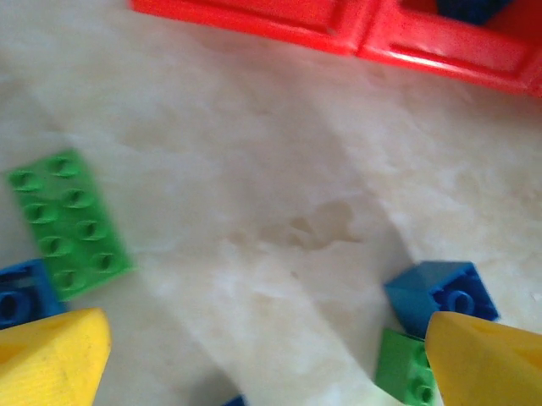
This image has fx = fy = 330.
When swapping the blue lego at (432, 287) and the studs-up green brick at (81, 249), which object travels toward the left of the frame: the studs-up green brick at (81, 249) or the blue lego at (432, 287)?
Answer: The blue lego.
Would the studs-up green brick at (81, 249) be cut away before the middle if you cropped the photo bit by bit from its left side?
Answer: Yes.
Would a person facing the camera need to reach to their left to get the blue lego at (432, 287)?
Answer: Yes.
